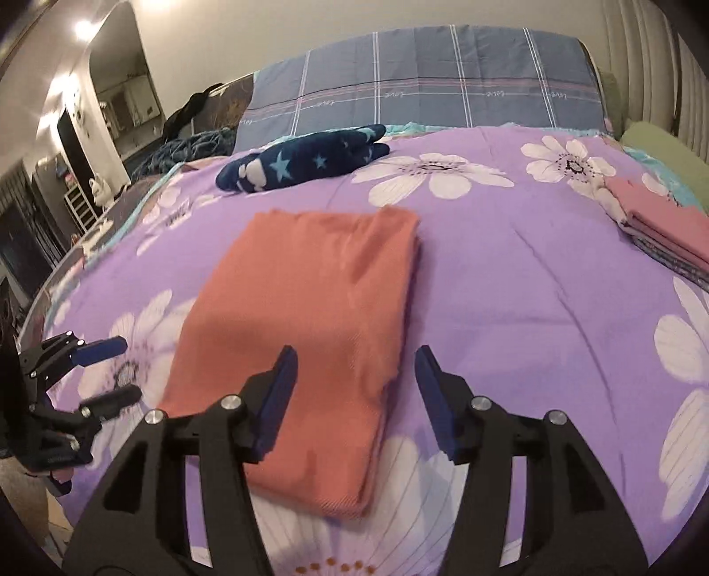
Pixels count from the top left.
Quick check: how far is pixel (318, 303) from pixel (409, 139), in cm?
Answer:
approximately 58.8 centimeters
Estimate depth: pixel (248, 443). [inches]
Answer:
approximately 2.4 inches
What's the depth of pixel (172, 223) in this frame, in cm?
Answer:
approximately 50.8 centimeters
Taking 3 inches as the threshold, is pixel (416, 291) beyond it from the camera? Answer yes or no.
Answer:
yes
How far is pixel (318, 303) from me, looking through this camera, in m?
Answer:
approximately 0.201 meters
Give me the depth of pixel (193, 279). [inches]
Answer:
approximately 12.2 inches
